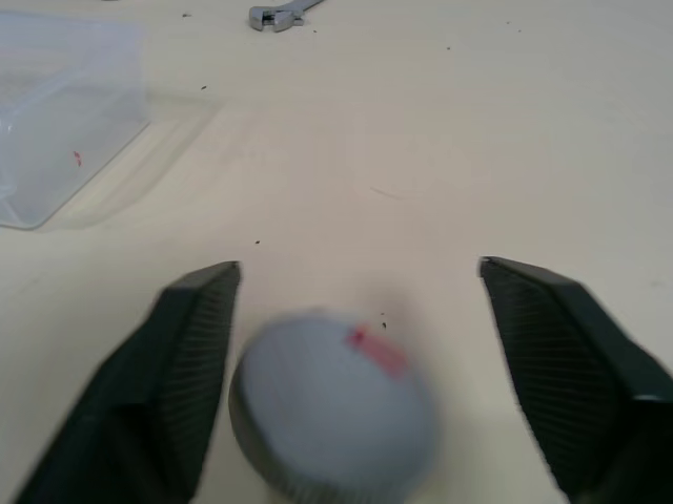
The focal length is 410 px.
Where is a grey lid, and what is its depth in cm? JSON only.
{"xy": [333, 415], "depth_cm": 8.5}
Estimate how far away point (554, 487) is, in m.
0.074
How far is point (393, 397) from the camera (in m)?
0.091
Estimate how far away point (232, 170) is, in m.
0.187
